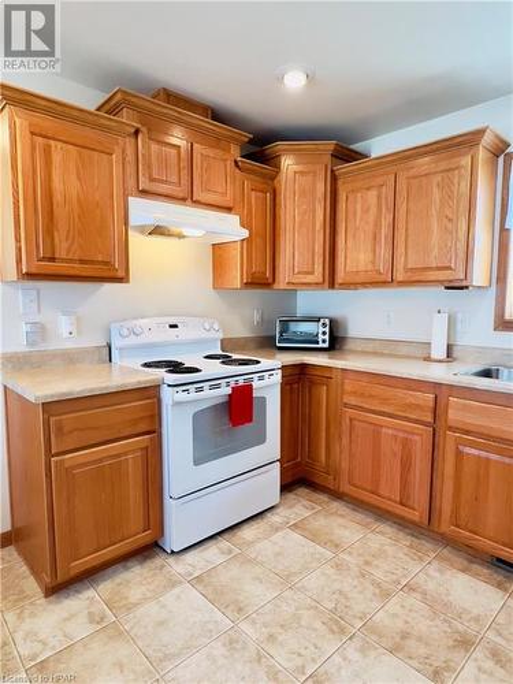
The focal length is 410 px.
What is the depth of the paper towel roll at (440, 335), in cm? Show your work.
Edges: (440, 310), (438, 361)
True size ≈ 31.0 cm
Apparent size = √((440 − 438)² + (361 − 310)²) = 51 px
Depth = focal length × true size / apparent size = 410 × 31.0 / 51 = 249.2 cm
